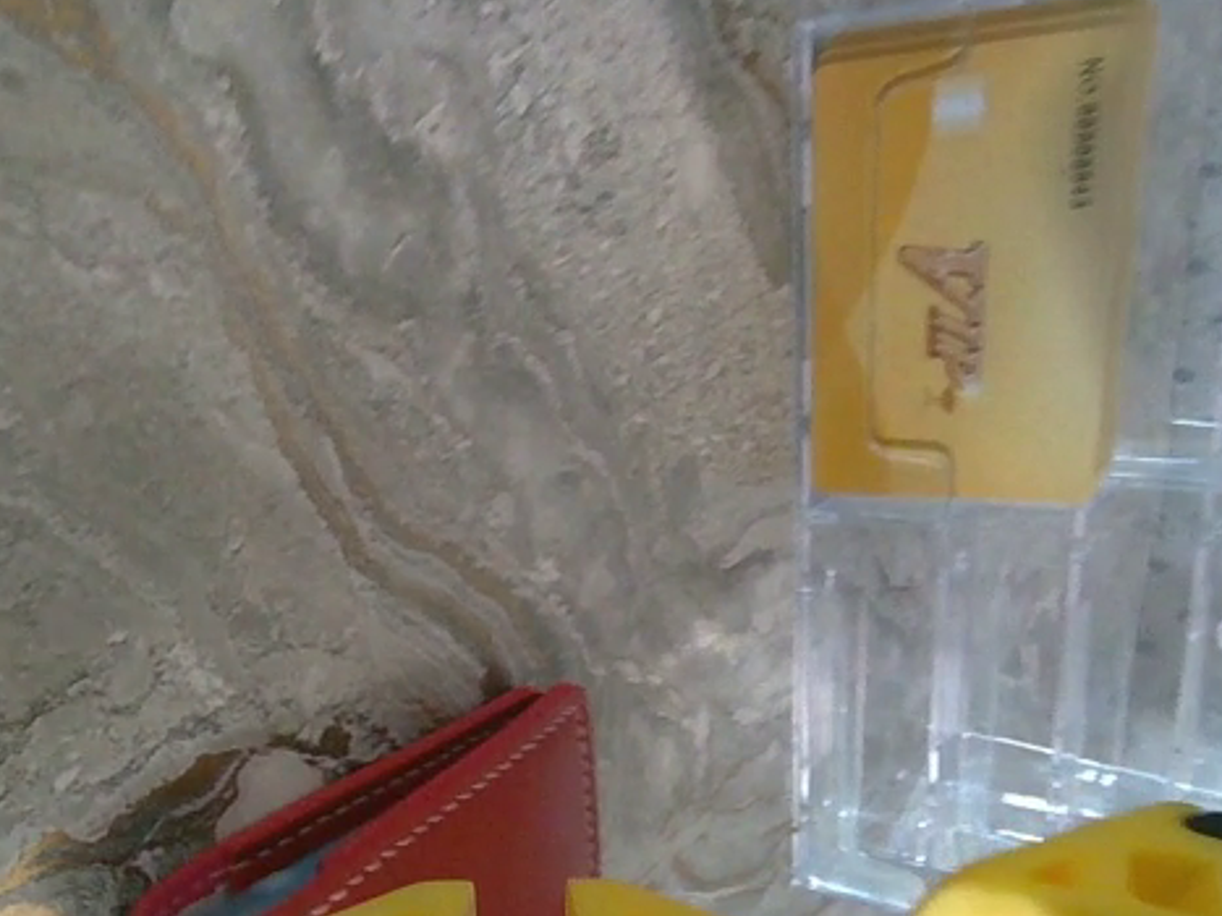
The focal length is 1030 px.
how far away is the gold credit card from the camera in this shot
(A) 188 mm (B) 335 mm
A

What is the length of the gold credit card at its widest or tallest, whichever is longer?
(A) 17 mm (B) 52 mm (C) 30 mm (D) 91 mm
D

